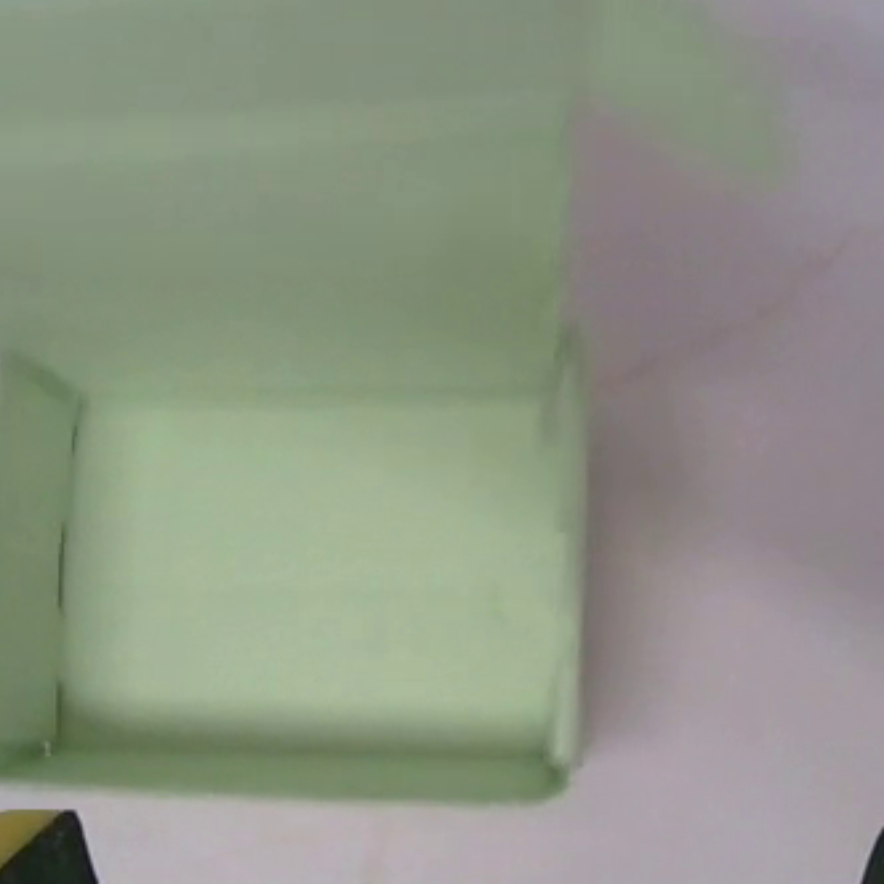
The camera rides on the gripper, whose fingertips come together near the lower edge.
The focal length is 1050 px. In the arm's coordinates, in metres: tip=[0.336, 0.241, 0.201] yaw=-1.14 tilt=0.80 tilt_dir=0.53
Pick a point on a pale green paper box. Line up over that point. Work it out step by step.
Pale green paper box: at (246, 217)
Where the gripper would land: (542, 851)
Gap right in the image ≈ -0.049 m
Gap up in the image ≈ 0.112 m
Image right, in the arm's axes = (cos(yaw), sin(yaw)) = (cos(-1.14), sin(-1.14)) = (0.418, -0.909)
Image up, in the arm's axes = (-sin(yaw), cos(yaw)) = (0.909, 0.418)
Move = gap right × image right + gap up × image up = -0.049 × (0.418, -0.909) + 0.112 × (0.909, 0.418) = (0.081, 0.091) m
Target = tip + move = (0.336, 0.241) + (0.081, 0.091) = (0.417, 0.332) m
Distance to move = √(0.081² + 0.091²) = 0.122 m
Lined up before moving (within 0.02 m)? 0.122 ≥ 0.02, so no
